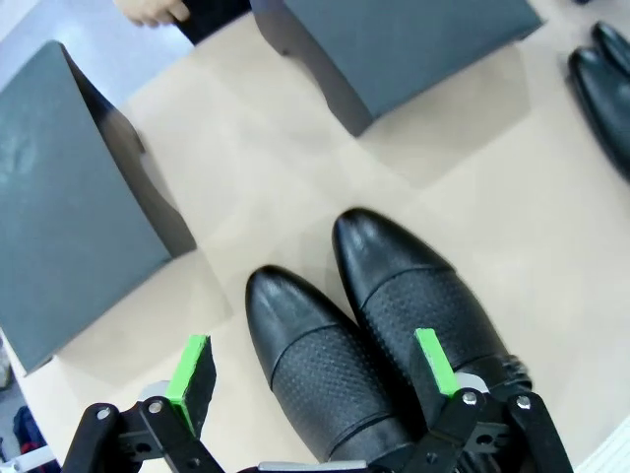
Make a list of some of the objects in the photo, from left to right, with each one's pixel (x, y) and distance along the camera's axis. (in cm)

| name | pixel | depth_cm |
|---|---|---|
| dark gray shoe box | [83, 226] | 23.6 |
| black leather shoe | [314, 360] | 23.0 |
| dark gray shoe box | [366, 58] | 23.5 |
| black leather shoe | [396, 285] | 23.5 |

